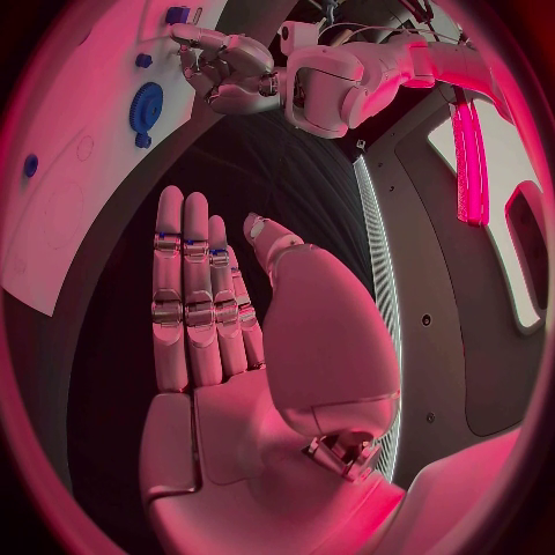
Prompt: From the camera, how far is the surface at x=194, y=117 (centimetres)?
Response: 29 cm

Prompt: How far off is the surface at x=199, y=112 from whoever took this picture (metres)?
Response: 0.29 m

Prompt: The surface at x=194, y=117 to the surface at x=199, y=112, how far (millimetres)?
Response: 21 mm

